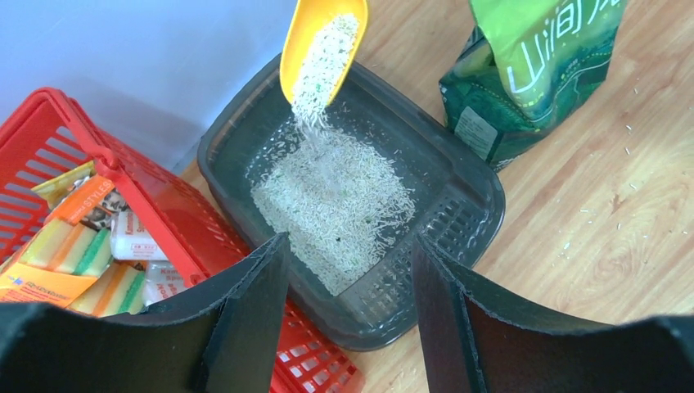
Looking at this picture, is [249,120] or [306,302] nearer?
[306,302]

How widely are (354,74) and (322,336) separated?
32.7 centimetres

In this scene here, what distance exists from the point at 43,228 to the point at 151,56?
0.249 m

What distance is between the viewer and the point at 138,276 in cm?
43.2

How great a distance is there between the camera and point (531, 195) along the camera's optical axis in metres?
0.429

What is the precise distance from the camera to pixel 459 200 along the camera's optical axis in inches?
14.80

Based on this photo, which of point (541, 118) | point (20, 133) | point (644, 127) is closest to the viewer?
point (541, 118)

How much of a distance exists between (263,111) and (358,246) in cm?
22.6

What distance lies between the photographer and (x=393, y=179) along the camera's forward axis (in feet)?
1.566

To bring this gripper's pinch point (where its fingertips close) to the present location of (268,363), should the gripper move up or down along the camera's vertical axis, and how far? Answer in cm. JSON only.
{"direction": "down", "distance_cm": 3.3}

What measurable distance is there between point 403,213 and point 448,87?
0.540 feet

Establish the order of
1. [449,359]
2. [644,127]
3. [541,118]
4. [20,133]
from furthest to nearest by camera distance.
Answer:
[644,127], [20,133], [541,118], [449,359]

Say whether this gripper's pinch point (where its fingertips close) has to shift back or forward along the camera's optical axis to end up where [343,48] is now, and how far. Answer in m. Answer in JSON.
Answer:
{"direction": "forward", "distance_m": 0.143}

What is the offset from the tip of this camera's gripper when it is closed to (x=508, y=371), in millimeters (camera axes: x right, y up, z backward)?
(27, -11, 92)

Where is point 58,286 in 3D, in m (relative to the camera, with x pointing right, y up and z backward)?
(-0.309, -0.090, -0.366)

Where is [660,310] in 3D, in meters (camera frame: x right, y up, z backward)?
(0.321, -0.116, -0.365)

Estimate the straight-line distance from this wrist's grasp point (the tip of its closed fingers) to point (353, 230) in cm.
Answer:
32.4

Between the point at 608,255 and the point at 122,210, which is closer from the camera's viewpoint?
the point at 608,255

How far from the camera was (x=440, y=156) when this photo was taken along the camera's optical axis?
0.428 meters

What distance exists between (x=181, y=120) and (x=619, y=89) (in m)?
0.622

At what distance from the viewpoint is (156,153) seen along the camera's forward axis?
57.2cm

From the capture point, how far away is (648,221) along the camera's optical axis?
38.8 cm

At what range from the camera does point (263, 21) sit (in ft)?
1.829

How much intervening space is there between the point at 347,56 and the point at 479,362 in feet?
0.888

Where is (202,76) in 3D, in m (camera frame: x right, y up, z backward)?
(-0.233, 0.191, -0.544)

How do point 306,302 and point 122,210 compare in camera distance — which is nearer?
point 306,302

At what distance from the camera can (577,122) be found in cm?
43.6
